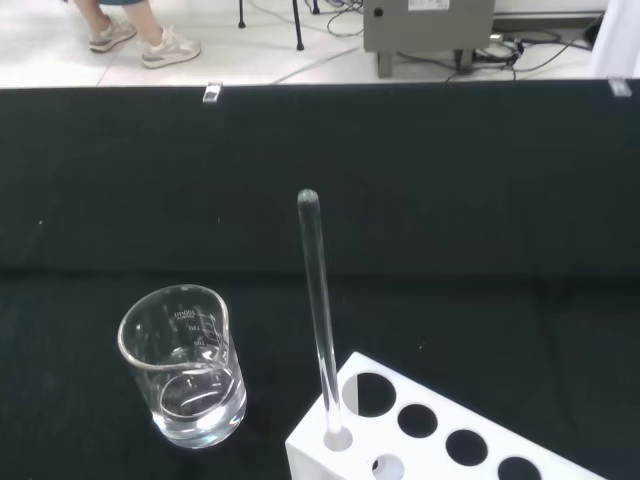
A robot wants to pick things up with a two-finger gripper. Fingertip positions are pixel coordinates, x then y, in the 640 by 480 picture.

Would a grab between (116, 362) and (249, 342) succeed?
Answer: Yes

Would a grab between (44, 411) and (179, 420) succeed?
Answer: No

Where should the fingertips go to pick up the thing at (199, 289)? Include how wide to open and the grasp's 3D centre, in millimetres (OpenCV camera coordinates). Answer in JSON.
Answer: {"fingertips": [[113, 379], [248, 328]], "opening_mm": 89, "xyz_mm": [-90, 73, 397]}

